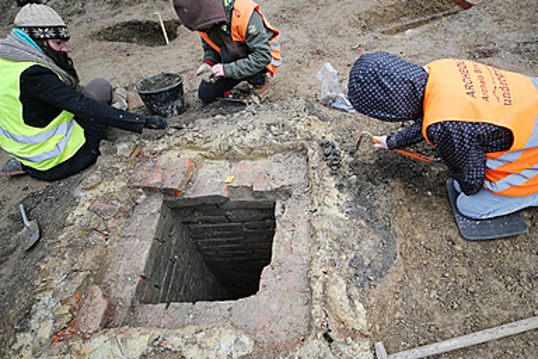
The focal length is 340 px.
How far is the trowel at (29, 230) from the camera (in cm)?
257.1
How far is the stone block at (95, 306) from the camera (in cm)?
199.6
